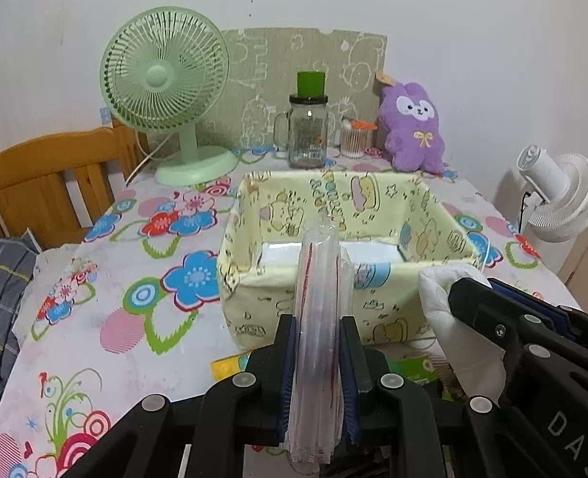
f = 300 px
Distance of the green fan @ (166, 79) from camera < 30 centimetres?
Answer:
no
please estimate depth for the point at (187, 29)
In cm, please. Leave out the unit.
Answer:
33.7
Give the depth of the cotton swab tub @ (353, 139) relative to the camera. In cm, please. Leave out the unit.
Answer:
60.1
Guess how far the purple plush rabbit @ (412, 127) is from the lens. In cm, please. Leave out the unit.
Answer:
54.4
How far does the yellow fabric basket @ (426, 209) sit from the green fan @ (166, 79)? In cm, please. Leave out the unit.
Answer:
40.1
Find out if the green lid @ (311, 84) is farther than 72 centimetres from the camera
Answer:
no
